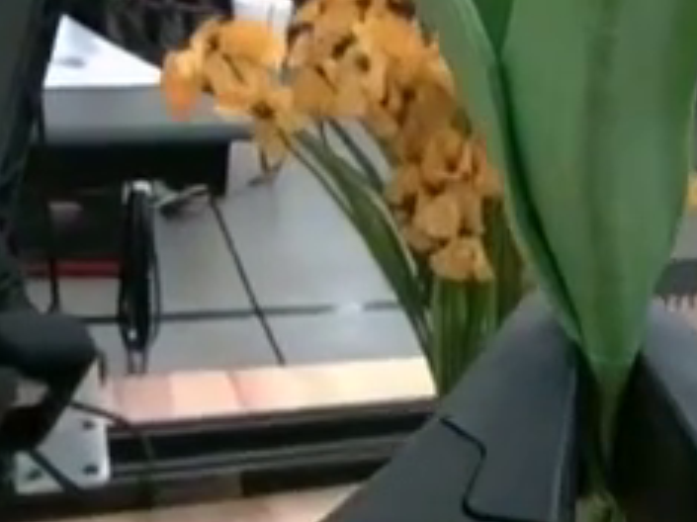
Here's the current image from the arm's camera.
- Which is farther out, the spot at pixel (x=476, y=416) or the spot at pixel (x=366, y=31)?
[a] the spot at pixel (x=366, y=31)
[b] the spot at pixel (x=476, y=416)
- [a] the spot at pixel (x=366, y=31)
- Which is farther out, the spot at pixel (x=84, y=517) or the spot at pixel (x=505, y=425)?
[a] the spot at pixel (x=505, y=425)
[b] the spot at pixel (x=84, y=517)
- [b] the spot at pixel (x=84, y=517)
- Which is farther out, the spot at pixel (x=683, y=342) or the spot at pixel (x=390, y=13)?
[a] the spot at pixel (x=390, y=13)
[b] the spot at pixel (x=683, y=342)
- [a] the spot at pixel (x=390, y=13)
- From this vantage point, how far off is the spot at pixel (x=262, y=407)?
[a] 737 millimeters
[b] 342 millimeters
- [a] 737 millimeters
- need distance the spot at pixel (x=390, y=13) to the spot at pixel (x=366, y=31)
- 13 millimeters
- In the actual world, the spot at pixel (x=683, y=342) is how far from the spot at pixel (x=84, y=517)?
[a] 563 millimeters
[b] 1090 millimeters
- [a] 563 millimeters
